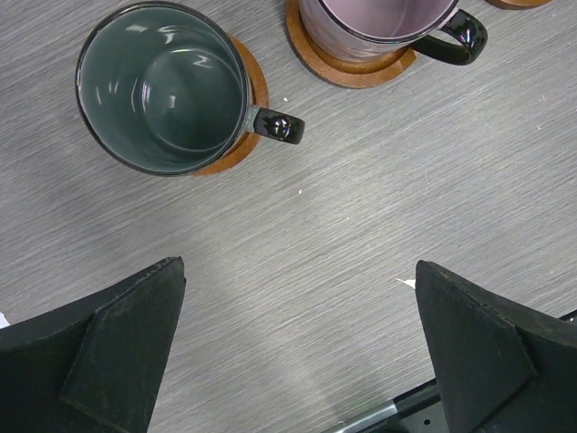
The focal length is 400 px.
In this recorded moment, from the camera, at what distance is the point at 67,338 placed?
79mm

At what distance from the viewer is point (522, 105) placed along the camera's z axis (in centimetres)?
31.1

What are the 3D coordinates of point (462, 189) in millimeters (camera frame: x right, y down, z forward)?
(147, -23, 325)

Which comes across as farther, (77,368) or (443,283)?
(443,283)

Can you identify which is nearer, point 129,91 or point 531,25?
point 129,91

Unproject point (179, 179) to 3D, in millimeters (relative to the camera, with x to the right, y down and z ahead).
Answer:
(-87, -30, 317)

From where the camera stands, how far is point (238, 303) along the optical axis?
1.122 ft

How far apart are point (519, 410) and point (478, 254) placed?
0.290 meters

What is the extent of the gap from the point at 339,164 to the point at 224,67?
4.47 inches

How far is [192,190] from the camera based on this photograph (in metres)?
0.320

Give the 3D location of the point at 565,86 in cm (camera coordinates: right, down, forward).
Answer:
(22.6, -10.6, 30.9)

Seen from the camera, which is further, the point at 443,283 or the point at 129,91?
the point at 129,91

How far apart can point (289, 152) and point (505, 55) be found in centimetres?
18.7

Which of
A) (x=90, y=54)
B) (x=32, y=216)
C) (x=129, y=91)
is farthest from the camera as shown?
(x=32, y=216)

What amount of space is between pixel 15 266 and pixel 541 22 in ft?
1.526

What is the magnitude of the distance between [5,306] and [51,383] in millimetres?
329

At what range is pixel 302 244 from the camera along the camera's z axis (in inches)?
13.07

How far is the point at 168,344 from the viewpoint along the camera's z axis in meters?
0.134

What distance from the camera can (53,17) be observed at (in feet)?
0.950

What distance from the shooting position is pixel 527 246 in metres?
0.338

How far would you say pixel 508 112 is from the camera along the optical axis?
0.312 meters

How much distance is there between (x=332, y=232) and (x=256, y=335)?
114 millimetres

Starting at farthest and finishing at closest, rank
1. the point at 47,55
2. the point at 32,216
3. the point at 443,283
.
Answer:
the point at 32,216, the point at 47,55, the point at 443,283
